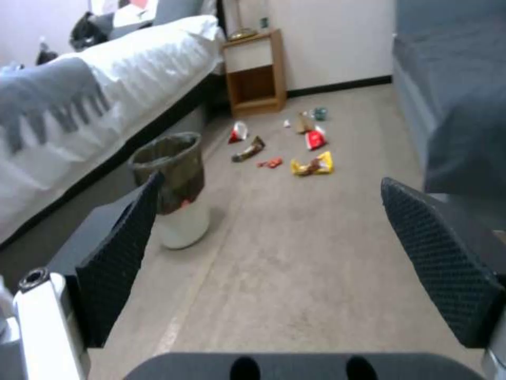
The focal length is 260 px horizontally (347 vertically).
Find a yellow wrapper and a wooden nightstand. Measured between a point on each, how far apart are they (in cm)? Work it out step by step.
Yellow wrapper: at (326, 165), depth ≈ 111.4 cm
Wooden nightstand: at (253, 58), depth ≈ 184.2 cm
Offset in the image plane ≈ 69.5 cm
Depth offset = 184.2 - 111.4 = 72.8 cm
Straight-line distance = √(offset in the image plane² + depth offset²) = √(69.5² + 72.8²) = 100.6 cm
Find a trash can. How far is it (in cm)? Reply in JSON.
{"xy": [185, 209], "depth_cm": 85.8}
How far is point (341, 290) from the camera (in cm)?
64.7
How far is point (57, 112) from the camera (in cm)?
86.2
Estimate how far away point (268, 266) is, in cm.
76.4
